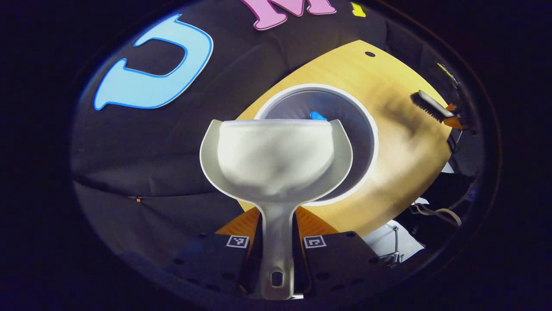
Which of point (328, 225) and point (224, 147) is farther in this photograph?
point (224, 147)

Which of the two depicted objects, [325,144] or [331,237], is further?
[325,144]

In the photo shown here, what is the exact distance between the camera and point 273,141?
146 mm

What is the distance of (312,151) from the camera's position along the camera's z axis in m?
0.144

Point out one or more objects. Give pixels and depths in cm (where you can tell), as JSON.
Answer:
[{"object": "garbage bin", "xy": [371, 129]}, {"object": "dustpan", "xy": [276, 157], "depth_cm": 14.5}, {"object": "wooden desktop", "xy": [388, 181]}]

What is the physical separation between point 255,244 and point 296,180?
0.086 metres

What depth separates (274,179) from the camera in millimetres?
143

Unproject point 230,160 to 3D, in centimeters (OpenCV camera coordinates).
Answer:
(-4.9, 0.3, 14.5)

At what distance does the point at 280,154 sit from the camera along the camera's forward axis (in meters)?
0.145

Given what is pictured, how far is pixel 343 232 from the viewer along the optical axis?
73 mm

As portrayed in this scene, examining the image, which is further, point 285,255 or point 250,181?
point 250,181

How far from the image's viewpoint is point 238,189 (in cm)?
14.1

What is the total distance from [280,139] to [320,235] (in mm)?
110

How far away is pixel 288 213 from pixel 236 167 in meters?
0.076

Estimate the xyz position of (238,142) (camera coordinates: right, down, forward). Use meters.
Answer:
(-0.040, -0.019, 0.147)

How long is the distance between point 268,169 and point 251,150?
1.15 inches

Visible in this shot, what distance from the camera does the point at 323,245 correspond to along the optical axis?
0.063 meters

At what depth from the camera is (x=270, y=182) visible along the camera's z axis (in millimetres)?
142
